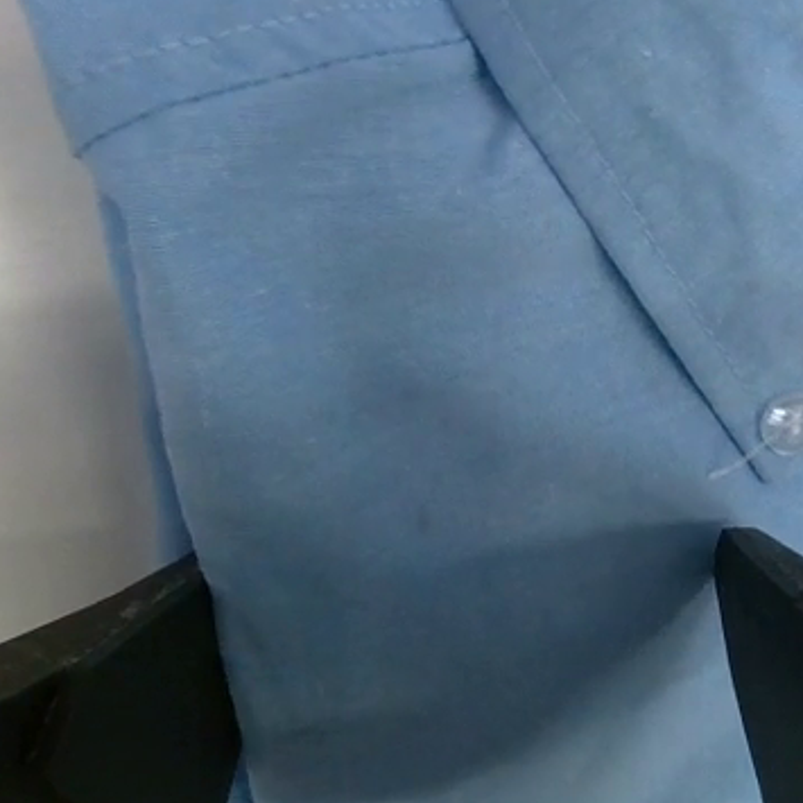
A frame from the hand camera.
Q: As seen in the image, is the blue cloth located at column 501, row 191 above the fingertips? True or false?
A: True.
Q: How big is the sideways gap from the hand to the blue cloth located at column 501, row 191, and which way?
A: My estimate is 0.003 m to the right.
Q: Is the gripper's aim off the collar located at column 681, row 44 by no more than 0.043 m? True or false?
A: false
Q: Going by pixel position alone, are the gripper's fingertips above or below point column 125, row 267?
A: The gripper's fingertips appear below point column 125, row 267 in the photo.
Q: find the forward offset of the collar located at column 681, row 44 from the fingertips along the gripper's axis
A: Approx. 0.044 m.
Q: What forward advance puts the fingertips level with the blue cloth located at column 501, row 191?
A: 0.027 m forward.
